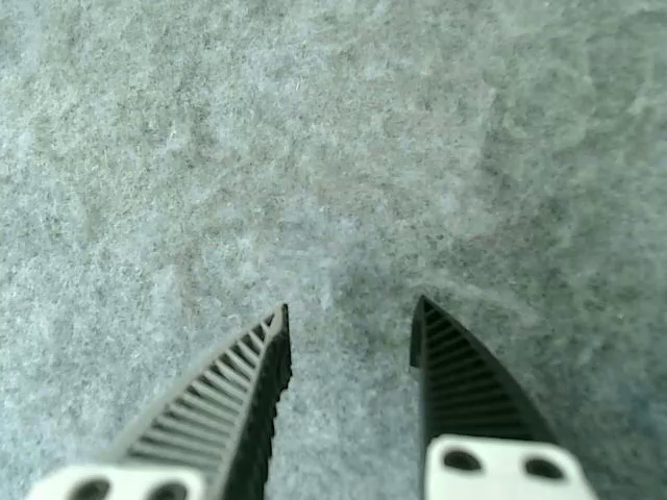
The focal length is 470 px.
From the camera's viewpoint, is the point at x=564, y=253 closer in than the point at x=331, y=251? Yes.
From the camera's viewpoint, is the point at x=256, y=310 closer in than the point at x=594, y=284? No.
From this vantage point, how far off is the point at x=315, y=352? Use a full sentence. The camera depth at the point at x=315, y=352 is 14.5 cm.
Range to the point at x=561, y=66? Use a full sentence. The range from the camera to the point at x=561, y=66 is 13.4 cm.
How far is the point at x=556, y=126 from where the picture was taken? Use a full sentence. Relative to the camera, the point at x=556, y=126 sits at a depth of 13.2 cm.
